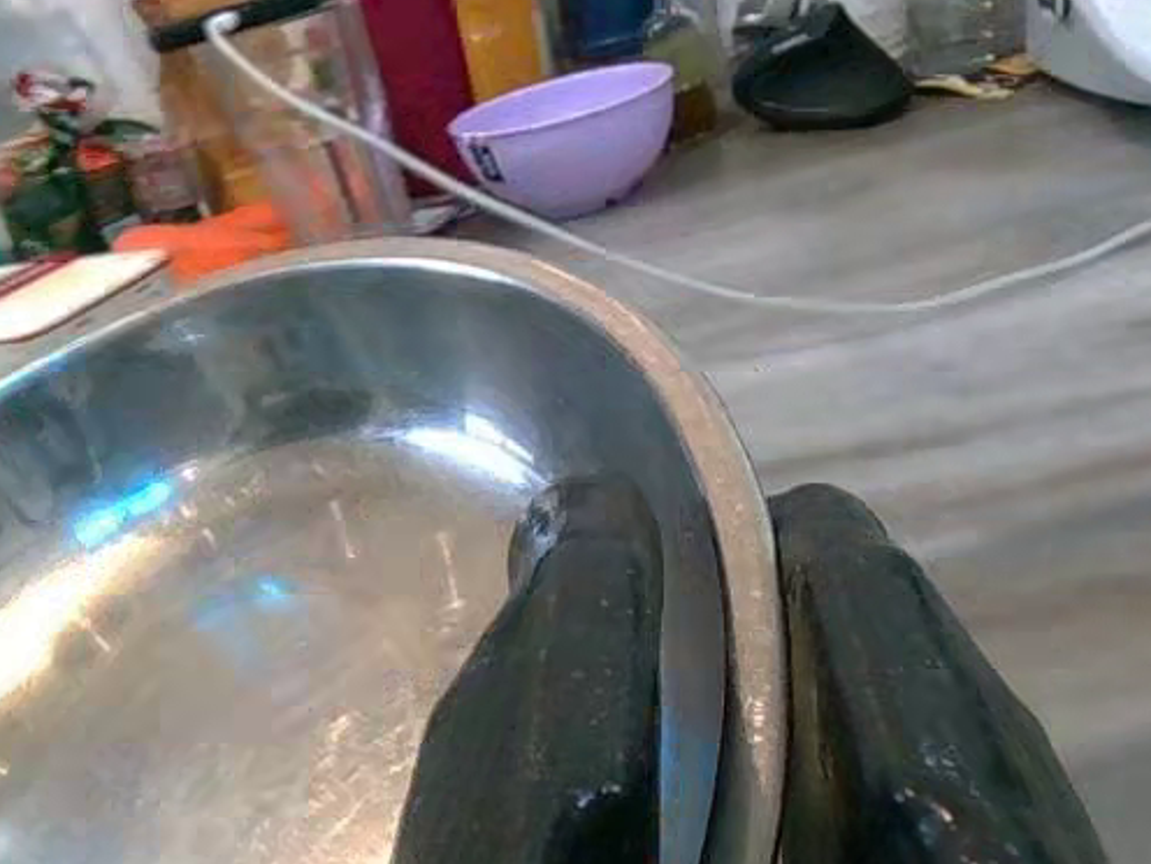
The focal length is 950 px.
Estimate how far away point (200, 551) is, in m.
0.170
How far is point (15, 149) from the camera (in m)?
0.612
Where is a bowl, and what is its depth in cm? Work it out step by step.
Position in the image: (562, 147)
Edge pixels: (474, 176), (671, 114)
Size in the image = √((671 − 474)² + (176 − 114)²) = 207 px
Real size ≈ 11.4 cm
Distance from the camera = focal length × real size / size in the image = 950 × 11.4 / 207 = 52.3 cm
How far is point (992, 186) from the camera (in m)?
0.421
